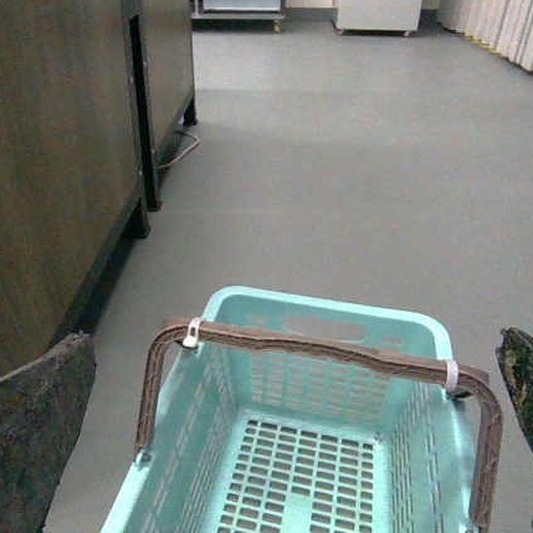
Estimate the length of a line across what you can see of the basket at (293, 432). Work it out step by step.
True span ≈ 27.1 cm
Opposite edges: (141, 410), (498, 410)
Span in pixels = 498 − 141 = 357 px
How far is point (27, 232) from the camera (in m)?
0.58
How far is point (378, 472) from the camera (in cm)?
61.0
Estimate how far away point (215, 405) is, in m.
0.59
